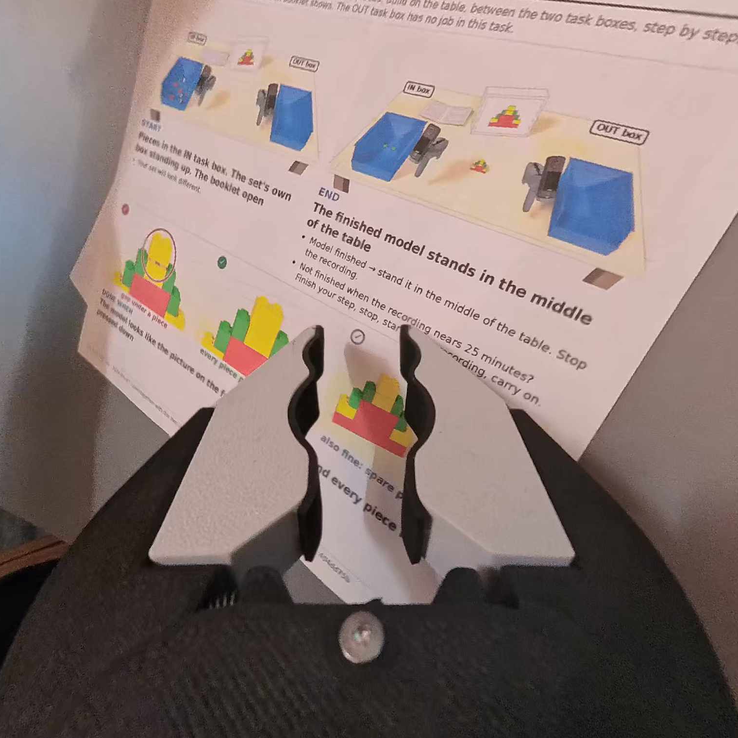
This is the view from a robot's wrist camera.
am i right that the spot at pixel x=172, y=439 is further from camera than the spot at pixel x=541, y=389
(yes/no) No.
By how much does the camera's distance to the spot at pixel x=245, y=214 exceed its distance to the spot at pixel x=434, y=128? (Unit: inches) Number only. 1.7
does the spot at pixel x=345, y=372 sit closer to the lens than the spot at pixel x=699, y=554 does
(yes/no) No.
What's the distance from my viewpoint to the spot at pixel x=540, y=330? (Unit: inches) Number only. 5.3
